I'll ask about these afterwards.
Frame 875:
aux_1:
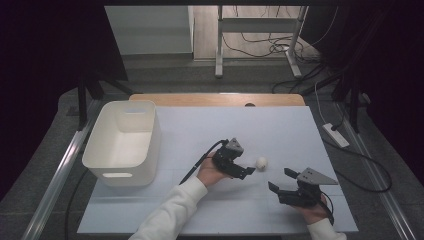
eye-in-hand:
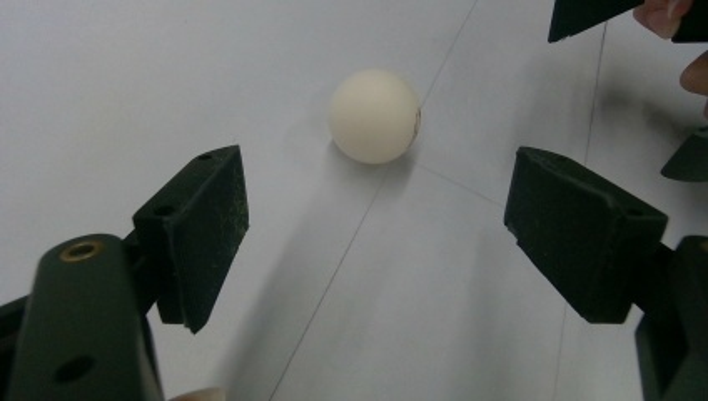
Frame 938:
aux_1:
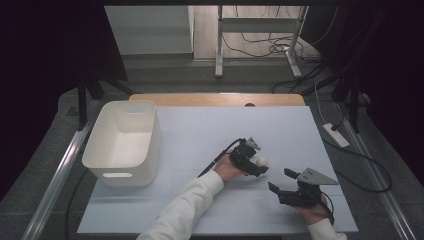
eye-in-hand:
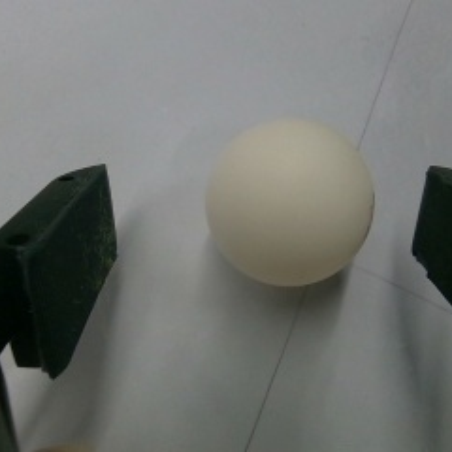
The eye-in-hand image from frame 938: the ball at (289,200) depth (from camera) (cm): 8
